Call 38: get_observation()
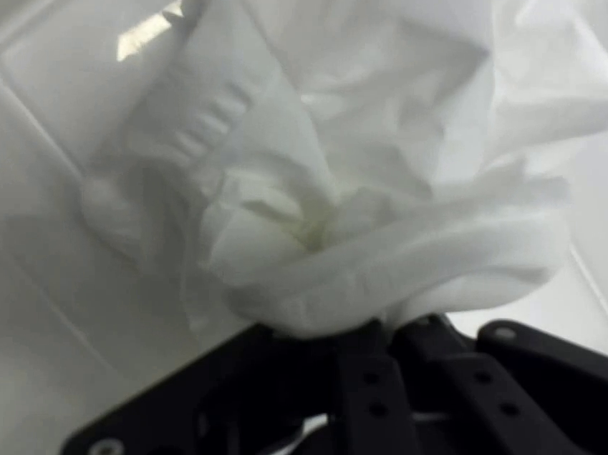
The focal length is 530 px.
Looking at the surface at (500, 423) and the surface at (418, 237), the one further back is the surface at (418, 237).
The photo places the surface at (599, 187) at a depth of 24.9 centimeters.
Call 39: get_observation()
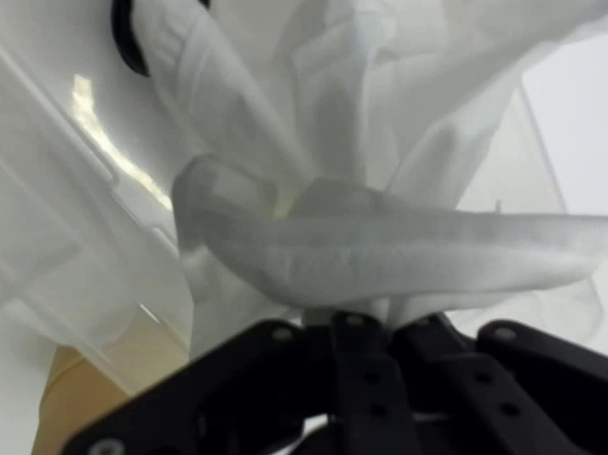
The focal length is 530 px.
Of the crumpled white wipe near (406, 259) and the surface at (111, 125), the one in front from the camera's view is the crumpled white wipe near (406, 259).
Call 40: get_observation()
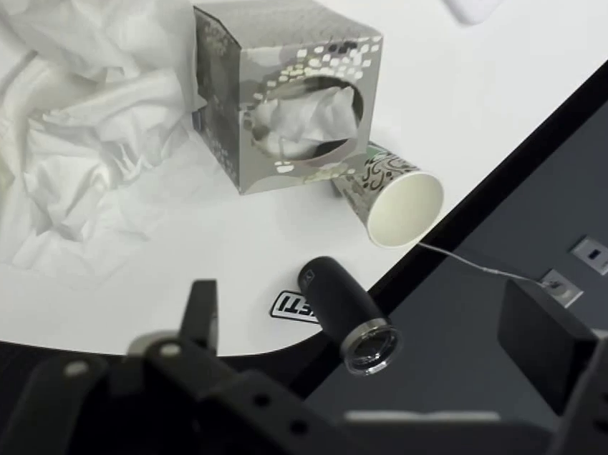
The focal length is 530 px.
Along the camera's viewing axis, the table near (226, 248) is 60.5 centimeters out.
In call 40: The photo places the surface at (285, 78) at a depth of 35.5 centimeters.
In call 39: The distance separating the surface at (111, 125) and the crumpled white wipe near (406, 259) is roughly 21.1 centimeters.
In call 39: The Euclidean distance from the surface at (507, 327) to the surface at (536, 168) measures 28.1 centimeters.
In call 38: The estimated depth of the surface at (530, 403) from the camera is 9.4 centimeters.
